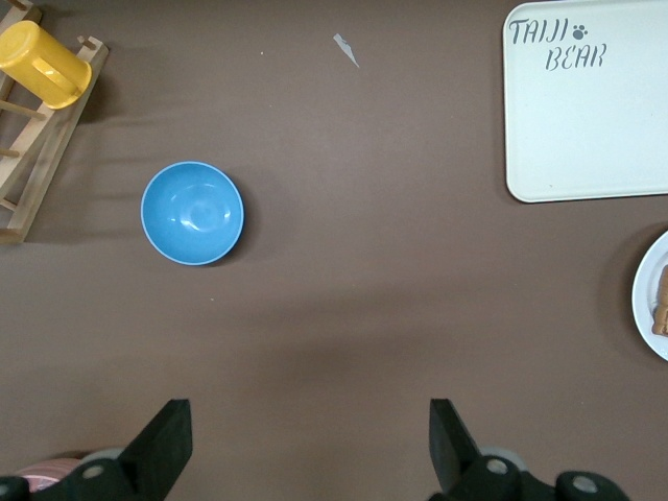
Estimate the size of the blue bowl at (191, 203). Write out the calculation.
Actual span ≈ 13.6 cm
Edges: (192, 161), (192, 264)
Span in pixels = 264 − 161 = 103 px
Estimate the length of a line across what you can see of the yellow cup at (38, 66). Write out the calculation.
Actual span ≈ 6.4 cm
Edges: (24, 86), (58, 42)
Span in pixels = √((58 − 24)² + (86 − 42)²) = 56 px
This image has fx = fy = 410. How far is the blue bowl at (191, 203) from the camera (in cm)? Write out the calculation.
Depth = focal length × actual span / span in pixels = 410 × 13.6 / 103 = 54.1 cm
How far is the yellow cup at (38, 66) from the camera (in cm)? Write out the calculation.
Depth = focal length × actual span / span in pixels = 410 × 6.4 / 56 = 46.9 cm
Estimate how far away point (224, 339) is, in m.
0.591
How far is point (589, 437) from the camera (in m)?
0.602
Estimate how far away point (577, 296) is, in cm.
58.1
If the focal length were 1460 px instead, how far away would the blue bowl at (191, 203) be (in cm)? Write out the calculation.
Depth = focal length × actual span / span in pixels = 1460 × 13.6 / 103 = 192.8 cm
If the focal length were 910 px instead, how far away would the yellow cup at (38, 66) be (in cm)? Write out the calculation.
Depth = focal length × actual span / span in pixels = 910 × 6.4 / 56 = 104.0 cm
